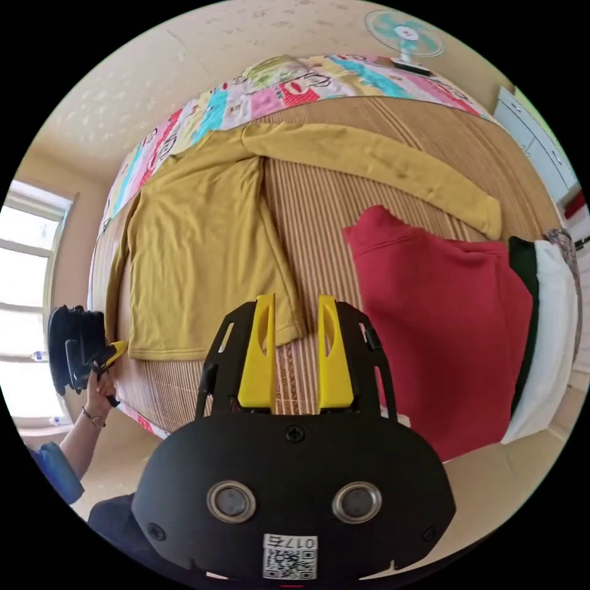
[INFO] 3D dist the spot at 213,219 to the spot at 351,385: 15.4 in
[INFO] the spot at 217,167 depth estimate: 13.8 in
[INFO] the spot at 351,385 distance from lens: 2.6 in
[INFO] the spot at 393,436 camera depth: 1.6 in
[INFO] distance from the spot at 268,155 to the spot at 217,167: 5.9 in
